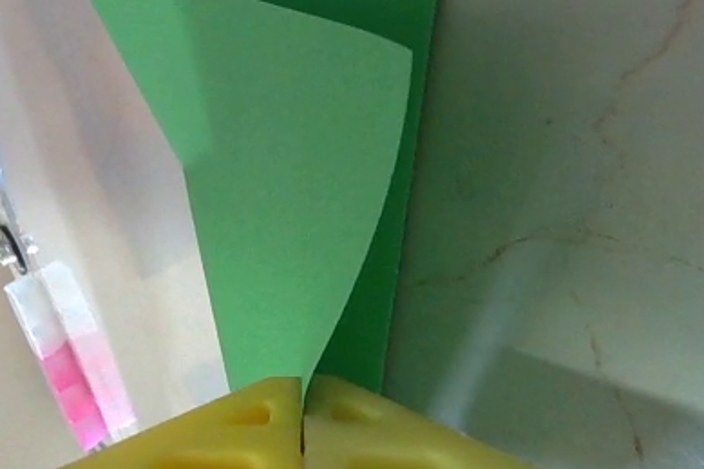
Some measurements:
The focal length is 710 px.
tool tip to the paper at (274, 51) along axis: 1.5in
